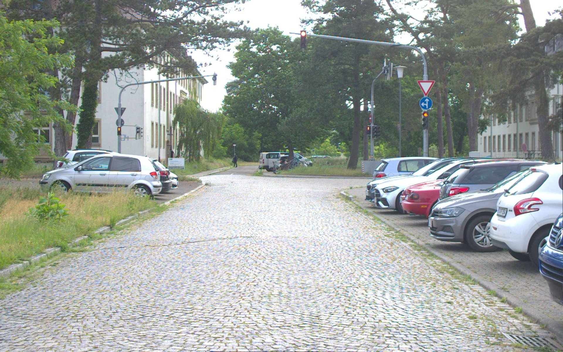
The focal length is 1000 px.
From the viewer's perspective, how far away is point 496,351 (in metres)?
8.23

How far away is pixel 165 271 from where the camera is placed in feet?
42.5

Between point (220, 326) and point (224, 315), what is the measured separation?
0.58 meters

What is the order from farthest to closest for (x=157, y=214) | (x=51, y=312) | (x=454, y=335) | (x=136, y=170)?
(x=136, y=170) > (x=157, y=214) > (x=51, y=312) > (x=454, y=335)

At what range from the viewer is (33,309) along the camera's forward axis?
394 inches

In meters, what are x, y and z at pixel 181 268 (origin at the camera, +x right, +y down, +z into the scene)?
(-1.29, 1.24, 13.16)

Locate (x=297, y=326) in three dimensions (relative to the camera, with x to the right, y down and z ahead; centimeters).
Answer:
(16, 137, 898)

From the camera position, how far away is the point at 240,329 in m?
8.75

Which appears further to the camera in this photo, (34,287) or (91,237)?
(91,237)

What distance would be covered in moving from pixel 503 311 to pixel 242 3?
42694mm

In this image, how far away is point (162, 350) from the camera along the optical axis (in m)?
7.77

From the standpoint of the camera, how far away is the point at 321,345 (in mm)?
8206

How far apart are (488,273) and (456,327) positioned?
4.57 m

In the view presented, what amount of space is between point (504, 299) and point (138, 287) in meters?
4.17

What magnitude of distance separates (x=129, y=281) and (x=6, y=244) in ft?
11.1

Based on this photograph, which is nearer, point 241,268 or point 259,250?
point 241,268

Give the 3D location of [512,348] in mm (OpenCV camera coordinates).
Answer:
(1989, 1494, 8598)

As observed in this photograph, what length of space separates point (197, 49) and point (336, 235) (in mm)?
33170

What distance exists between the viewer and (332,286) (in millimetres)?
11422

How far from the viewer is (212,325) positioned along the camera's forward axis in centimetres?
882

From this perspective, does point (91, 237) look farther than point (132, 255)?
Yes

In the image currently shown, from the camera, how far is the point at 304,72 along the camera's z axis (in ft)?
244

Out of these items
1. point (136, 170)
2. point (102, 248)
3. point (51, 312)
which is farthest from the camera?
point (136, 170)
